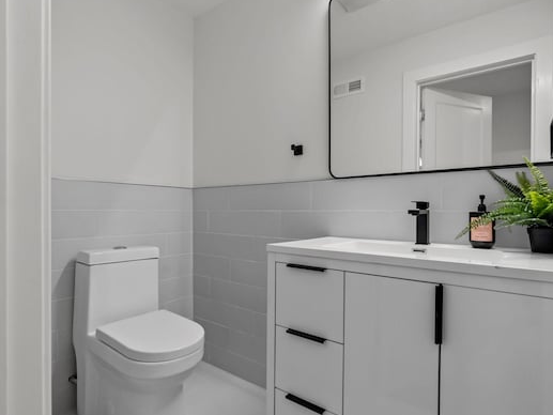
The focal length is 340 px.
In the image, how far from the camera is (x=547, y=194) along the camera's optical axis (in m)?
1.07

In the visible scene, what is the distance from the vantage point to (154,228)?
2203 mm

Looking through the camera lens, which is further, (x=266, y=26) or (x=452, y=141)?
(x=266, y=26)

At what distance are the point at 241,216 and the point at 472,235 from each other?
1.29 m

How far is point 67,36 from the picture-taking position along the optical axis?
1.84 metres

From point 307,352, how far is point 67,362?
54.7 inches

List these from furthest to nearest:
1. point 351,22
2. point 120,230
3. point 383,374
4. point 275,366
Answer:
1. point 120,230
2. point 351,22
3. point 275,366
4. point 383,374

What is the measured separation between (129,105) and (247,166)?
0.80m

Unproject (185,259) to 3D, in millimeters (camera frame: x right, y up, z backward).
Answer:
(-635, -364, -2375)

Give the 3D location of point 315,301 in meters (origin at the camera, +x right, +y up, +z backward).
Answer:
(0.14, -0.34, -1.23)

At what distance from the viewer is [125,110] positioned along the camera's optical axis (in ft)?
6.81

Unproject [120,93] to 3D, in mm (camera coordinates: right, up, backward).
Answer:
(-931, 679, -2056)

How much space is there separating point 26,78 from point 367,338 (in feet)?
3.51

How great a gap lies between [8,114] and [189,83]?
7.19 feet

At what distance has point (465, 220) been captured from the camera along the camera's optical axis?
1.38 metres

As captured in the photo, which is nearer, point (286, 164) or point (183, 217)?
point (286, 164)

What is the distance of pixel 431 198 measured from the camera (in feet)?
4.81

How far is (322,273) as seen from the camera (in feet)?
3.98

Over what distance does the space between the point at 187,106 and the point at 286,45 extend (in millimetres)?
853

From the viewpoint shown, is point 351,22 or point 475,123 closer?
point 475,123

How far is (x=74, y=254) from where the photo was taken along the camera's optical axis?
1843mm

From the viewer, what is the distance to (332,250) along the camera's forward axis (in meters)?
1.19

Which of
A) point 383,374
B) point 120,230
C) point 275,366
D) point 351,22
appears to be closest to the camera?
point 383,374
